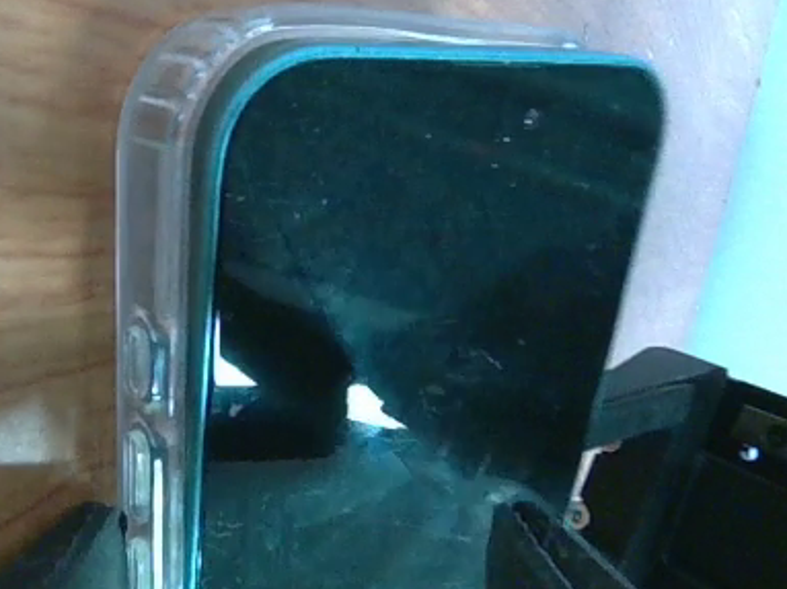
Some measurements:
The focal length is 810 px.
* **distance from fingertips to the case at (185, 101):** 5.4 cm.
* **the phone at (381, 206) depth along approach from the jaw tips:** 1.1 cm.
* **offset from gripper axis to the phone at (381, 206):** Right: 0.8 cm; up: 4.0 cm.
